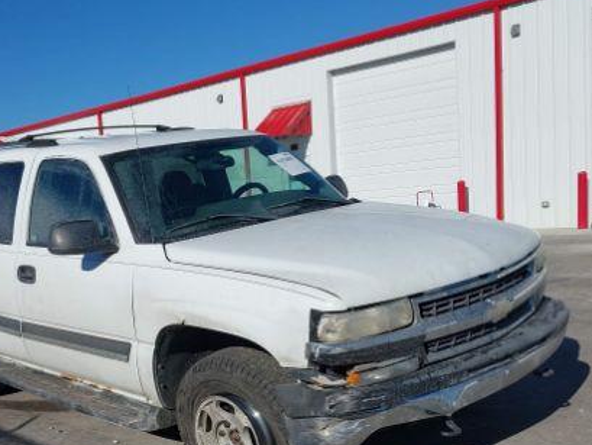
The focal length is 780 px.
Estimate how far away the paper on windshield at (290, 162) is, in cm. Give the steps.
Endpoints: (269, 156), (311, 171)
Real size ≈ 30.7 cm
Size in pixels = √((311 − 269)² + (171 − 156)²) = 45 px
Distance = focal length × real size / size in pixels = 780 × 30.7 / 45 = 532.1 cm
